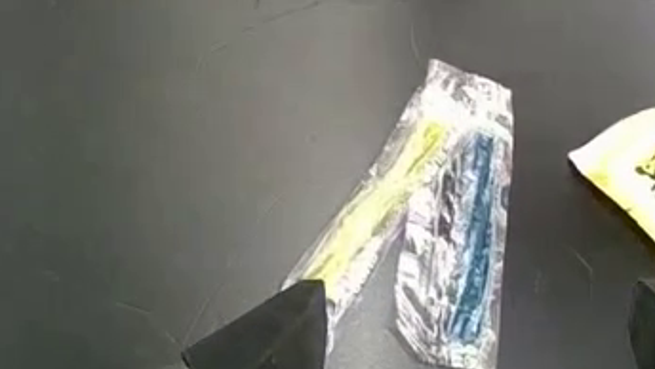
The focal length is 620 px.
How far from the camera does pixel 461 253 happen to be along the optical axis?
0.226m

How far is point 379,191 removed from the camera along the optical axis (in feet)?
0.732

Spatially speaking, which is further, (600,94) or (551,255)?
(600,94)

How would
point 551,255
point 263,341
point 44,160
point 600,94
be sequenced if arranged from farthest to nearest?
point 600,94 → point 551,255 → point 44,160 → point 263,341

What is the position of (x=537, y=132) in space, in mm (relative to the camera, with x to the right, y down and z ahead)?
(90, -22, 254)

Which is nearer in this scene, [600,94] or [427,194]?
[427,194]

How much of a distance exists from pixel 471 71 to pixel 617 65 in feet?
0.274

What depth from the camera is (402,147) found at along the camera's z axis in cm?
23.1

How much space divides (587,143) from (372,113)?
0.098 metres

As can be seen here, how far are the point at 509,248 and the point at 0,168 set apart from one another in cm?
17.3

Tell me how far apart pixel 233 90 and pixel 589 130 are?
15.4cm

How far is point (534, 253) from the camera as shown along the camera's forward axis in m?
0.235

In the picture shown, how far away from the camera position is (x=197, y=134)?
217 millimetres

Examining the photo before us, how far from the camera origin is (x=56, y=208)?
19.8 cm

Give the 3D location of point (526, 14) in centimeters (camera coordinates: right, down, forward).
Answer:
(9.1, -7.8, 27.4)

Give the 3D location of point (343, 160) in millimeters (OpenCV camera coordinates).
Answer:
(7, -8, 225)

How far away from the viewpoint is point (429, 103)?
241 mm

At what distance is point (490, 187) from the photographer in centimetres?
23.8

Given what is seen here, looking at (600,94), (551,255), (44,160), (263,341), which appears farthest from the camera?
(600,94)

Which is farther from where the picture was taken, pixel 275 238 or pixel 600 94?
pixel 600 94

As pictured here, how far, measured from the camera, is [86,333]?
189 mm

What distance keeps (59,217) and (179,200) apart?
1.36 inches

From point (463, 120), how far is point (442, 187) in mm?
30
